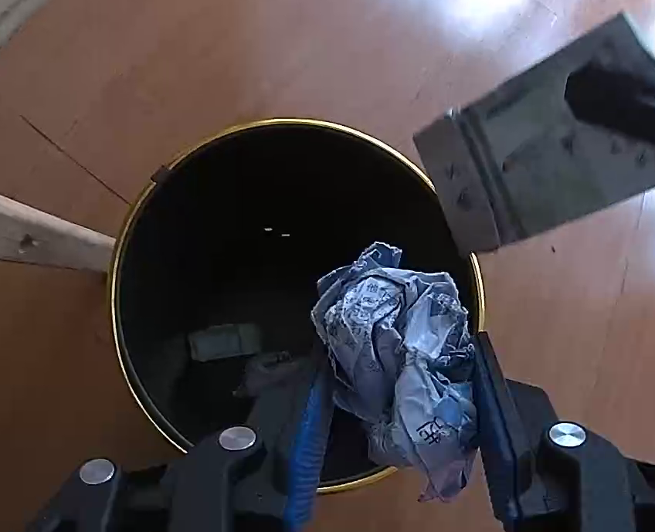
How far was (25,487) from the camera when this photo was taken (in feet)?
1.396

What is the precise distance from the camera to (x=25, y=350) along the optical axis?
473mm

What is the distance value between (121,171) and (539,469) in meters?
0.589

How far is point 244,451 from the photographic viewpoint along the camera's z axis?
0.077 metres

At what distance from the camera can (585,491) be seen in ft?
0.191

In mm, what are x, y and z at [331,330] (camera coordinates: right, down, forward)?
(1, 15, 111)

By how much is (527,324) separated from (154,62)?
64.7 centimetres

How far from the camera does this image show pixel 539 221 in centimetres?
18.0

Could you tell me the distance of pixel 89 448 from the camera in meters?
0.464

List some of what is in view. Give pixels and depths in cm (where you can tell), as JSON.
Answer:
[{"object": "carton", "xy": [549, 138]}, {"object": "crumpled blue-and-white wrapper", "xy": [402, 356], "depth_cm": 10.5}]

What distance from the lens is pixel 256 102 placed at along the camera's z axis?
2.037 feet

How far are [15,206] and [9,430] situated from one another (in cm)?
35.4

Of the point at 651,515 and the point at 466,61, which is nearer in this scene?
the point at 651,515

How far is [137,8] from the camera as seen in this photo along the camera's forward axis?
622 millimetres

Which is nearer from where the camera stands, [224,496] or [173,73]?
[224,496]

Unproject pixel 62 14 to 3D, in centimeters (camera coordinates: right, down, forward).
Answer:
(-43.8, -38.0, 59.2)

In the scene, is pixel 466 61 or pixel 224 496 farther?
pixel 466 61

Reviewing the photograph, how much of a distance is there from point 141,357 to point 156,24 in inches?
21.38
